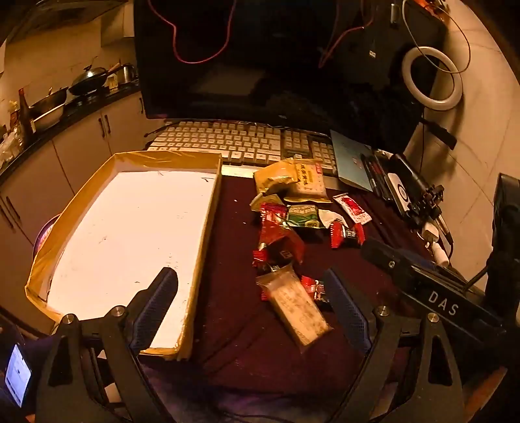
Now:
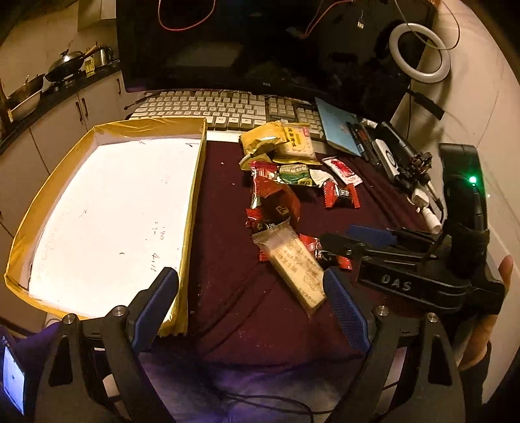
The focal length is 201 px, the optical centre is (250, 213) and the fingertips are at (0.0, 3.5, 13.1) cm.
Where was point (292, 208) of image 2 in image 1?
[295, 252]
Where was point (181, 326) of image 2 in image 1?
[186, 352]
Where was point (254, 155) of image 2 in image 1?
[266, 194]
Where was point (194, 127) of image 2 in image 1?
[210, 163]
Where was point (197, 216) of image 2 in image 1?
[208, 254]
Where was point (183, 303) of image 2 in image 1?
[188, 331]
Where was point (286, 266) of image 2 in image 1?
[285, 307]
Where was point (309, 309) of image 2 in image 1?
[302, 347]
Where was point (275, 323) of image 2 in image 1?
[270, 356]
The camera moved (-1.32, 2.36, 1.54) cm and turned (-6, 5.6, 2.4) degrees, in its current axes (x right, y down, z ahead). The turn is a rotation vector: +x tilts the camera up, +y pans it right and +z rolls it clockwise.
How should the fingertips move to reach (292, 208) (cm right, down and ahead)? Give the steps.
Same point in image 1: (295, 252)
Lens distortion: too large to triangulate
Depth by eye ≈ 19.7 cm
Right of the camera = (x - centre x) × depth / focal length = (292 - 250) × 19.7 / 201 = 4.1 cm
Down from the camera = (y - centre y) × depth / focal length = (208 - 213) × 19.7 / 201 = -0.5 cm
Offset = (right, down, depth) - fingertips = (4.1, -0.5, 19.7) - (0.0, 3.5, 13.1) = (4.1, -4.0, 6.6) cm
If I closed now, would that point be between the fingertips? no
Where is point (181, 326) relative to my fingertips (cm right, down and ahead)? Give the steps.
Same point in image 1: (186, 352)
Lens distortion: too large to triangulate
Depth by eye ≈ 12.1 cm
Right of the camera ≈ -4.9 cm
Down from the camera ≈ 8.1 cm
Offset = (right, down, depth) - fingertips = (-4.9, 8.1, 12.1) - (0.0, 3.5, 13.1) = (-4.9, 4.6, -1.0) cm
If I closed now, would that point be between the fingertips? no
